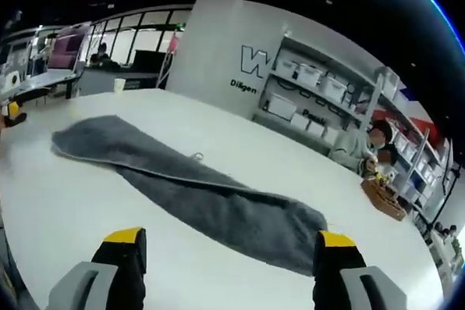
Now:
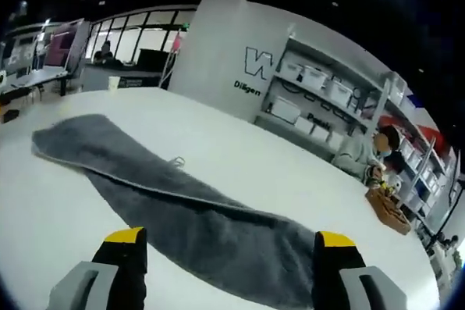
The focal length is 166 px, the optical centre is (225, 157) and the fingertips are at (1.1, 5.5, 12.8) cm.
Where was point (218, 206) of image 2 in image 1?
[239, 191]
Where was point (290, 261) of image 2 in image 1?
[301, 233]
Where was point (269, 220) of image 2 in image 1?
[282, 202]
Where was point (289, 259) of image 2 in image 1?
[300, 232]
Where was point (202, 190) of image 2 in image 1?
[224, 178]
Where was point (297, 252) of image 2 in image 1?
[306, 226]
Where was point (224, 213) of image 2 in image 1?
[246, 196]
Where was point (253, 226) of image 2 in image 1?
[269, 206]
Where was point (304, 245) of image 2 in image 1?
[311, 221]
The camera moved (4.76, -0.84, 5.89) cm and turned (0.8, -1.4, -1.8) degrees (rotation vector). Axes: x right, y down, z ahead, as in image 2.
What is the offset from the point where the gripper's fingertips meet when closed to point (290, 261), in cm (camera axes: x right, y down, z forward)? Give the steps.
Same point in image 1: (301, 233)
Lens distortion: too large to triangulate
Depth ≈ 21.0 cm
Right of the camera ≈ 10.4 cm
Down from the camera ≈ 16.6 cm
Offset = (right, down, depth) - fingertips = (10.4, 16.6, 21.0) - (1.1, 5.5, 12.8) = (9.3, 11.1, 8.2) cm
Is that point where the fingertips would close? no
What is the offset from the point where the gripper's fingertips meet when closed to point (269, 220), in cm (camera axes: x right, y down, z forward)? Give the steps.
Same point in image 1: (282, 202)
Lens distortion: too large to triangulate
Depth ≈ 26.9 cm
Right of the camera ≈ 7.8 cm
Down from the camera ≈ 11.2 cm
Offset = (right, down, depth) - fingertips = (7.8, 11.2, 26.9) - (1.1, 5.5, 12.8) = (6.7, 5.7, 14.1) cm
Is that point where the fingertips would close? no
